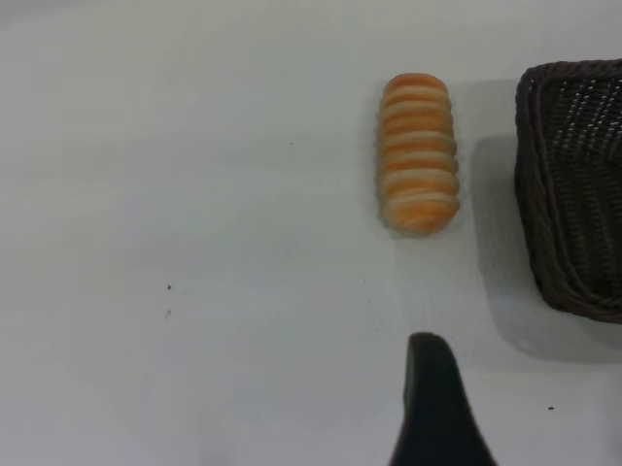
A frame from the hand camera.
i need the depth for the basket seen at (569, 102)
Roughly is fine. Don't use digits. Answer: forty-six centimetres
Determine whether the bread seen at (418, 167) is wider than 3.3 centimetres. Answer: yes
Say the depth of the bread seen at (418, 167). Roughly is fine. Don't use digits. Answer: forty-seven centimetres
